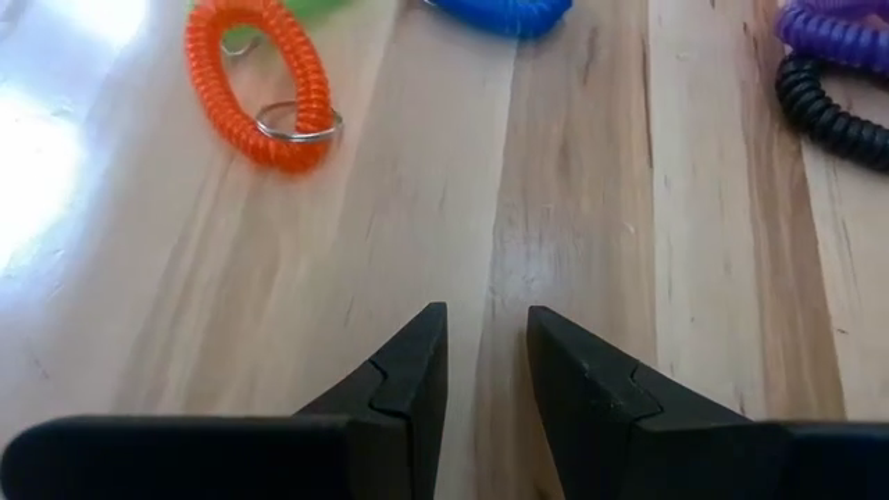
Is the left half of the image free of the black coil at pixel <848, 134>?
Yes
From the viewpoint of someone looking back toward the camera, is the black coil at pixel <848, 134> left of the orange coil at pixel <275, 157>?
Yes
